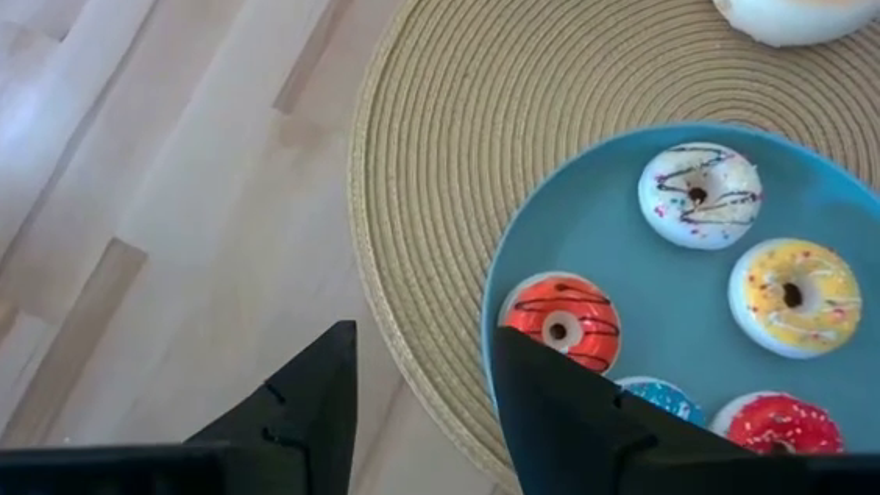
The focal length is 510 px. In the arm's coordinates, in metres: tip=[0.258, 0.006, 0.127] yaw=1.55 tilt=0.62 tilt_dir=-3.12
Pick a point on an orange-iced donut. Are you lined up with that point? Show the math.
Orange-iced donut: at (556, 306)
Where the gripper would land, going straight down: (417, 375)
Gap right in the picture ~ 0.057 m
Gap up in the picture ~ 0.026 m
Picture right, in the arm's axes = (cos(yaw), sin(yaw)) = (cos(1.55), sin(1.55)) = (0.021, 1.000)
Picture up, in the arm's axes = (-sin(yaw), cos(yaw)) = (-1.000, 0.021)
Move = gap right * picture right + gap up * picture up = 0.057 * (0.021, 1.000) + 0.026 * (-1.000, 0.021) = (-0.025, 0.058) m
Target = tip + move = (0.258, 0.006) + (-0.025, 0.058) = (0.233, 0.064) m
Distance to move = sqrt((-0.025)**2 + 0.058**2) = 0.063 m
Lined up (within 0.02 m)? 0.063 >= 0.02, so no
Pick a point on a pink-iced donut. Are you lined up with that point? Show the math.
Pink-iced donut: at (766, 422)
Where the gripper would land, going straight down: (417, 375)
Gap right in the picture ~ 0.136 m
Gap up in the picture ~ -0.020 m
Picture right, in the arm's axes = (cos(yaw), sin(yaw)) = (cos(1.55), sin(1.55)) = (0.021, 1.000)
Picture up, in the arm's axes = (-sin(yaw), cos(yaw)) = (-1.000, 0.021)
Move = gap right * picture right + gap up * picture up = 0.136 * (0.021, 1.000) + (-0.020) * (-1.000, 0.021) = (0.023, 0.136) m
Target = tip + move = (0.258, 0.006) + (0.023, 0.136) = (0.281, 0.142) m
Distance to move = sqrt(0.023**2 + 0.136**2) = 0.138 m
Lined up (within 0.02 m)? 0.138 >= 0.02, so no
